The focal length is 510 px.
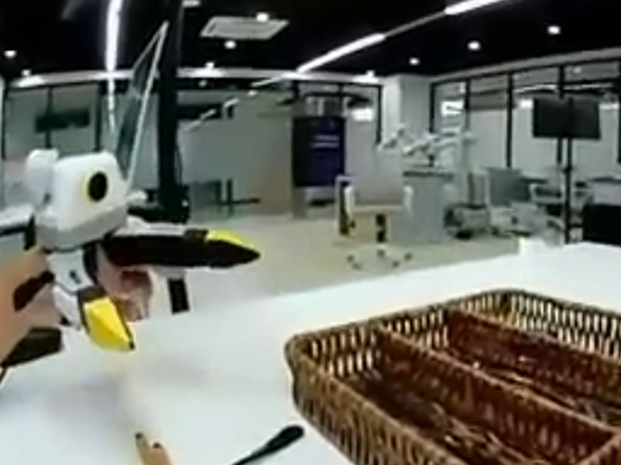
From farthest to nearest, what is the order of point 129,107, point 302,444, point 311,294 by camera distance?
point 129,107
point 311,294
point 302,444

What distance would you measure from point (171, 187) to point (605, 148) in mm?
5289

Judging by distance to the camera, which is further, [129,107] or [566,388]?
[129,107]

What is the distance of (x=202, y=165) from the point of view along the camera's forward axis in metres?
5.945

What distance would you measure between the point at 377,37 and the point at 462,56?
3.313 feet

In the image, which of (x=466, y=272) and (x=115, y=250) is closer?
(x=115, y=250)

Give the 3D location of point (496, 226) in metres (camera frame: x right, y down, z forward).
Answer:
(1.961, -0.074, 5.191)

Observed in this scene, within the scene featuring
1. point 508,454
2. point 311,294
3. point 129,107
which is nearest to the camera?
point 508,454

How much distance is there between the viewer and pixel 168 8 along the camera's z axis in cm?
78.8

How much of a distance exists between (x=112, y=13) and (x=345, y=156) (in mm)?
3099

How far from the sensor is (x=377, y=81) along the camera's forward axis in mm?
5800

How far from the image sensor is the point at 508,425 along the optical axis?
282 mm

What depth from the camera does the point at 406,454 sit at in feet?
0.789

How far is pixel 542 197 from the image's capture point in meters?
5.002

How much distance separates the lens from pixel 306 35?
19.304 ft

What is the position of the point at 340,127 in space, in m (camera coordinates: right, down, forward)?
(0.306, -1.183, 5.768)

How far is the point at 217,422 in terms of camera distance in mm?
376

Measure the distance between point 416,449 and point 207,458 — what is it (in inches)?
6.42

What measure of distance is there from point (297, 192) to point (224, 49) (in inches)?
78.82

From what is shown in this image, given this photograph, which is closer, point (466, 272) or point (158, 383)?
point (158, 383)

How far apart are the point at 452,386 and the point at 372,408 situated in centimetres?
9.1

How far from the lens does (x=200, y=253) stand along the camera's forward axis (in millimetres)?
425

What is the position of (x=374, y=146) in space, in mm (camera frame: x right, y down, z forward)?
(661, -912, 5410)
